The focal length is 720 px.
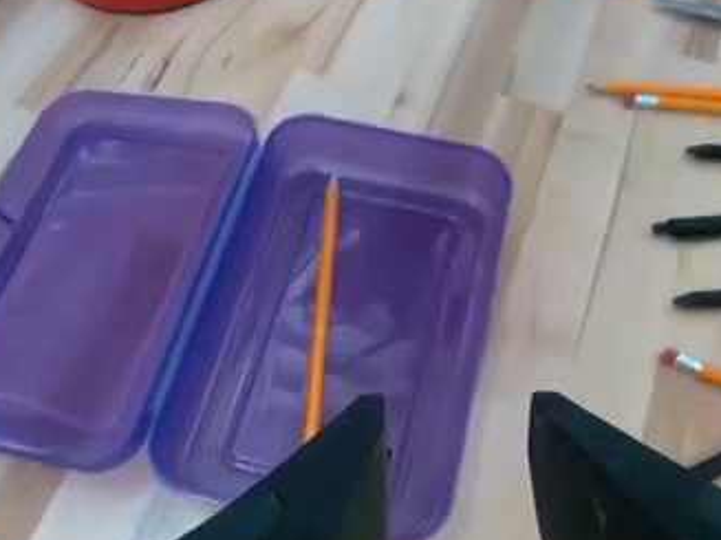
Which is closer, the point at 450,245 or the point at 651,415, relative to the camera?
the point at 651,415

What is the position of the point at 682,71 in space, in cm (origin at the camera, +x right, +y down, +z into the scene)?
(21.8, -13.4, 47.6)

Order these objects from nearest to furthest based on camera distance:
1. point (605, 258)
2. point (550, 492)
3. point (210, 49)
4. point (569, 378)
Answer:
point (550, 492)
point (569, 378)
point (605, 258)
point (210, 49)

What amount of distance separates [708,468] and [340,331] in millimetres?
198

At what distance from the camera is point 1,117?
18.09 inches

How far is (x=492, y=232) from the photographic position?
399mm

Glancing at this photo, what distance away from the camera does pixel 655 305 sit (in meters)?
0.389

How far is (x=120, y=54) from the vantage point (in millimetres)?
486

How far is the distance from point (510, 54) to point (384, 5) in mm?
96

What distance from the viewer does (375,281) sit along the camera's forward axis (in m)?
0.397

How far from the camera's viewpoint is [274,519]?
0.219 feet

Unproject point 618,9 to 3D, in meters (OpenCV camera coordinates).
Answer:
(0.184, -0.185, 0.505)

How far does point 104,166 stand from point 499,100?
0.815ft

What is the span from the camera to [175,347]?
347 millimetres

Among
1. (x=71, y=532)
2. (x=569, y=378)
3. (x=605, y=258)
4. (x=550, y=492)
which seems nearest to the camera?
(x=550, y=492)

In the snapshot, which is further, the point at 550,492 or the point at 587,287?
the point at 587,287

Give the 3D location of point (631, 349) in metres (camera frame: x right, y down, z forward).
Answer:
(0.147, 0.043, 0.376)

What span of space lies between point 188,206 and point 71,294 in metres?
0.080

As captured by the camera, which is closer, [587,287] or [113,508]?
[113,508]

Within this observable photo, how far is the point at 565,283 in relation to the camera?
0.397 meters

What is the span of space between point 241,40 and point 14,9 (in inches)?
6.25

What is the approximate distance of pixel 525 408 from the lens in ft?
1.184

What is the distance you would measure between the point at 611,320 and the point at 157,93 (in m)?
0.313
